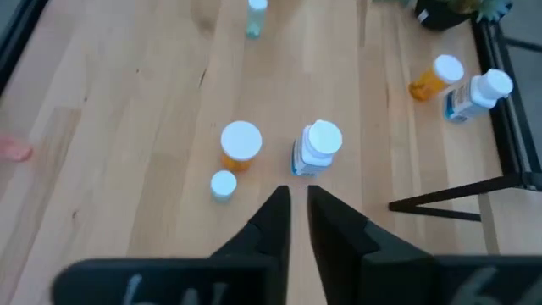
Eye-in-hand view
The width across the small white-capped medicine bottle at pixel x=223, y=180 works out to 0.030 meters.
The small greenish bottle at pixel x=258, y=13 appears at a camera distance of 0.384 meters.
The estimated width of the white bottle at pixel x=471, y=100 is 0.049 meters.
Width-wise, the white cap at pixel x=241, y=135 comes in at 0.044 meters.
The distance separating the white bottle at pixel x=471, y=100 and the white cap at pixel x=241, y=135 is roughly 0.346 meters.
